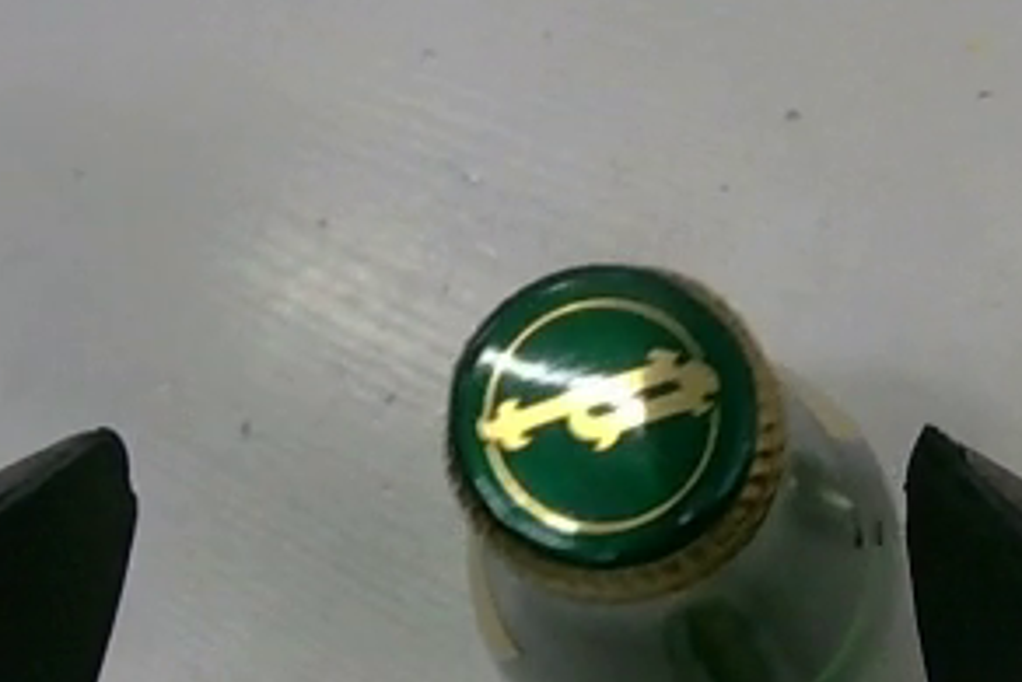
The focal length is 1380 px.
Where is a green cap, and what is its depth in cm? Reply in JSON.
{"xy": [614, 400], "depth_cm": 10.7}
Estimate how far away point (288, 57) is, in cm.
33.6
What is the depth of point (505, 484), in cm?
10.8
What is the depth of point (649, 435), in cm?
10.6
